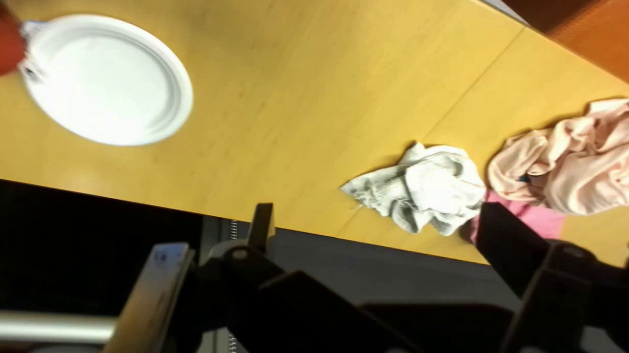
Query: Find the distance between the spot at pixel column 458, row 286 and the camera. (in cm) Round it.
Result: 92 cm
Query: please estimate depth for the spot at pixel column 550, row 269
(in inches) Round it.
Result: 4 in
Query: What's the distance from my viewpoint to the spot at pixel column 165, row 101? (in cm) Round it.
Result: 45 cm
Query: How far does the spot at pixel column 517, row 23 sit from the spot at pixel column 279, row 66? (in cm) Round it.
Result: 28 cm
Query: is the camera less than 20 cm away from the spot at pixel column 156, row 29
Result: no
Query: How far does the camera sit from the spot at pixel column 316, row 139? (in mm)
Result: 530 mm
